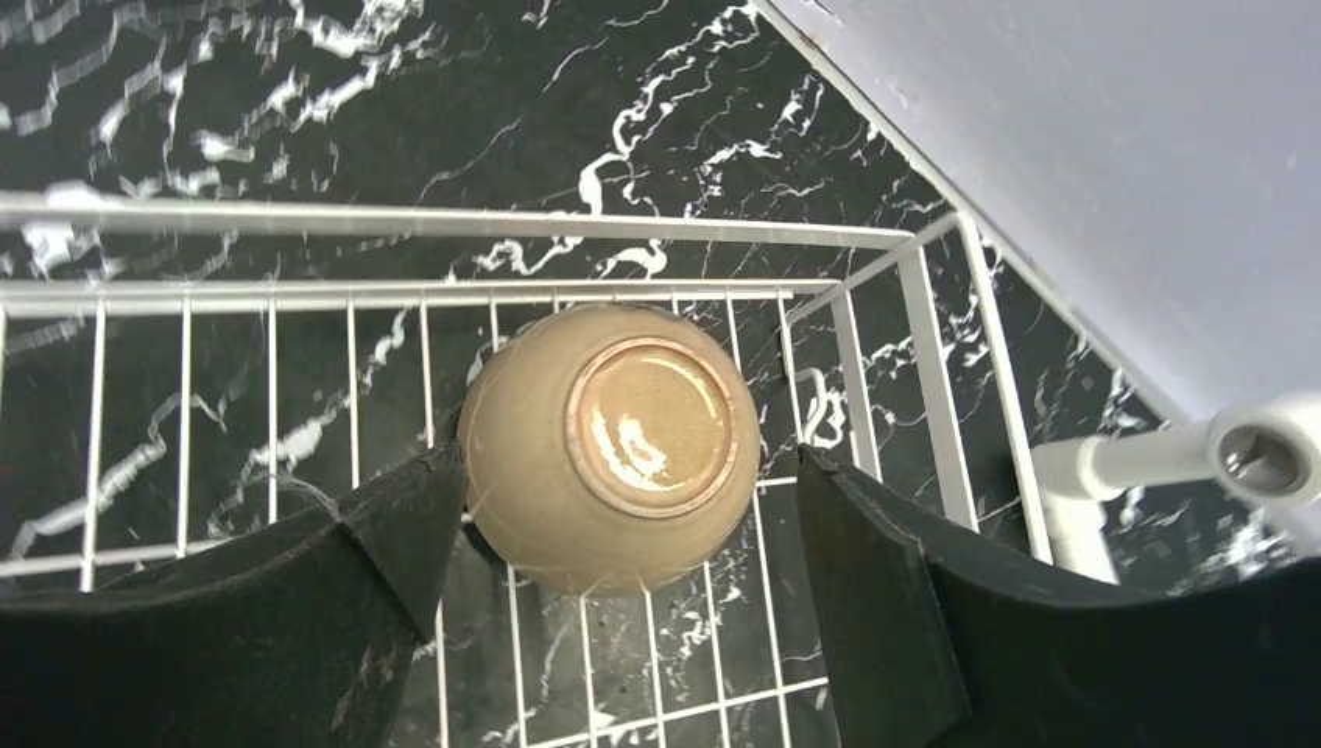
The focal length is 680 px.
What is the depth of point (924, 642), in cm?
7.8
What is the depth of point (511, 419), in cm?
21.2
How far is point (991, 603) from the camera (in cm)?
6.2
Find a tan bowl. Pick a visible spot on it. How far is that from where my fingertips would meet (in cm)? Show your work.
Where the fingertips would meet: pixel (625, 461), depth ≈ 14.9 cm
Tan bowl: pixel (608, 419), depth ≈ 20.0 cm
Ahead = object depth − fingertip depth = 20.0 − 14.9 = 5.1 cm
Right of the fingertips ≈ -0.8 cm
Down from the fingertips ≈ -0.6 cm
Straight-line distance = √(ahead² + right² + down²) = √(5.1² + (-0.8)² + (-0.6)²) = 5.2 cm
